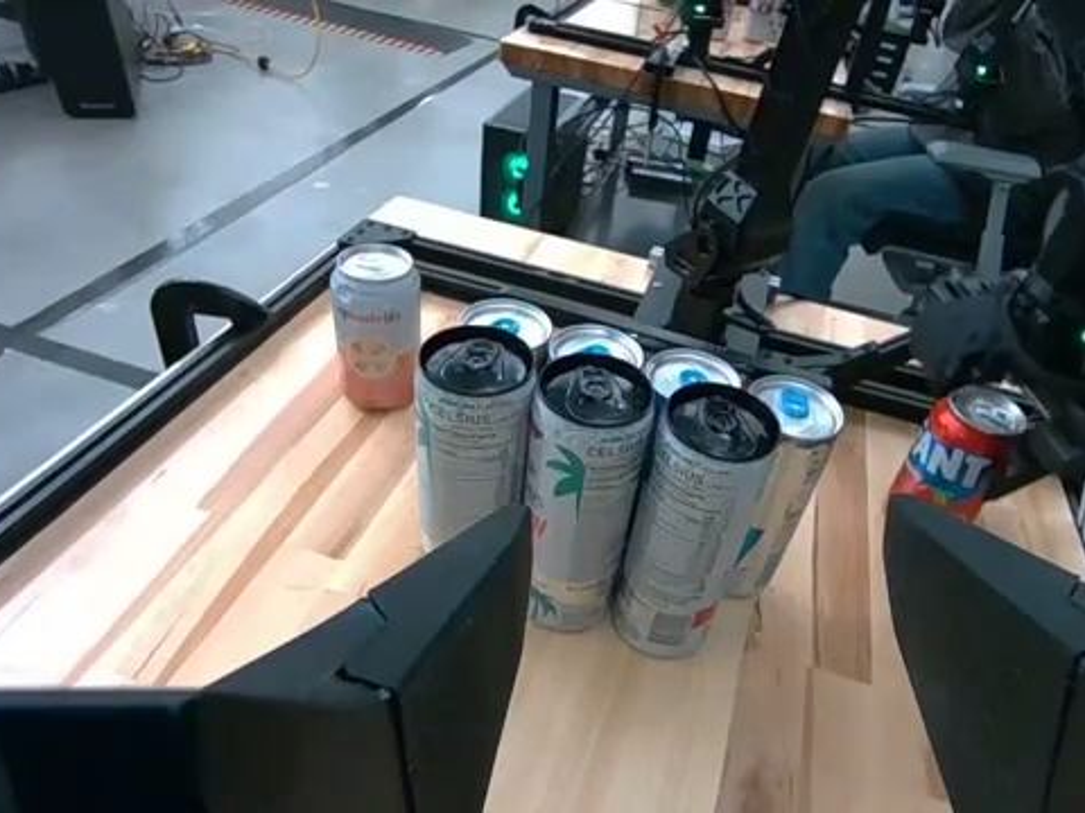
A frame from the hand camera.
If a grayscale depth render shows close things white and distant things black, which would be whiter, the canned beverage at pixel (475, 360) or the white can at pixel (376, 278)?
The canned beverage.
If the white can at pixel (376, 278) were pushed a little toward the left edge of the frame, would it get farther from the centre?
Yes.
Would cropping away the right half of the photo leave the white can at pixel (376, 278) in it?
Yes.
